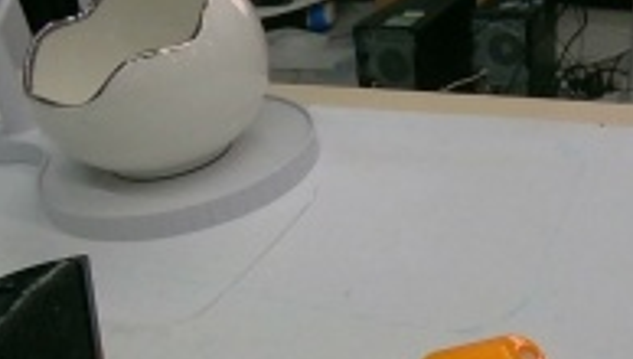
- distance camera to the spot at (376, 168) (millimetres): 406
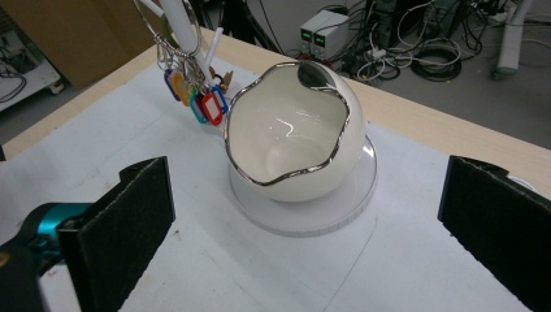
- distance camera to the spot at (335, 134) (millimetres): 283
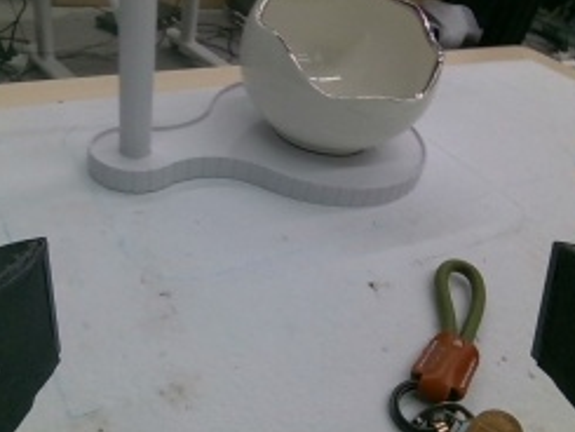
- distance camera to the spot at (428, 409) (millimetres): 222
